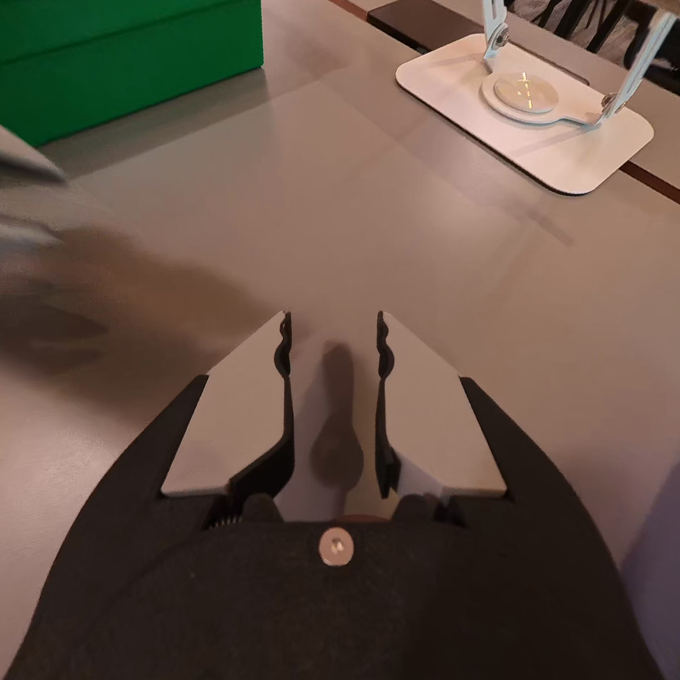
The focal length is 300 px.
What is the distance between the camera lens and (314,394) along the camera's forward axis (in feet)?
0.558

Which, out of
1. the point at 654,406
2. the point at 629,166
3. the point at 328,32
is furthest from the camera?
the point at 328,32

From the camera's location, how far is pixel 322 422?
0.537 ft

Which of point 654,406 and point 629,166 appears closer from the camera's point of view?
point 654,406

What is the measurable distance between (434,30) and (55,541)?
57.0 centimetres

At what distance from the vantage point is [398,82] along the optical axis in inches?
11.90

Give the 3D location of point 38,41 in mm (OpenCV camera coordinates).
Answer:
(-195, -193, 191)

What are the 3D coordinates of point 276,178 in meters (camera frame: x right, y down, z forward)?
(-0.051, -0.129, 0.239)

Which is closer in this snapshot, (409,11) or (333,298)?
(333,298)

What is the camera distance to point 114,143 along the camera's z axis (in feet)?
0.789

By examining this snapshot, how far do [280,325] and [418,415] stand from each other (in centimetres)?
6.5

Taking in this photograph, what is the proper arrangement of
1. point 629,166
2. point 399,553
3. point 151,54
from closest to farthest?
point 399,553 → point 151,54 → point 629,166

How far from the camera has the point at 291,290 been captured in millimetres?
197

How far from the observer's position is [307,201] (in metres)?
0.231

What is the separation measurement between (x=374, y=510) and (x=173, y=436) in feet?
0.373

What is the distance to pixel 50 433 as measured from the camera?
0.150 metres

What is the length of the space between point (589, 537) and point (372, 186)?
9.79 inches

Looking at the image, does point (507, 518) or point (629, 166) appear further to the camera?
point (629, 166)

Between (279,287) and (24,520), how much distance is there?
17.1 cm

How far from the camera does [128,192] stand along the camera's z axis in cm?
22.0

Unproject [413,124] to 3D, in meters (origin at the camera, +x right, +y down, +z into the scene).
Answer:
(0.069, -0.202, 0.282)

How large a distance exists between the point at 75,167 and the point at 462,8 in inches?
19.49

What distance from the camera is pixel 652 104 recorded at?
32.7cm
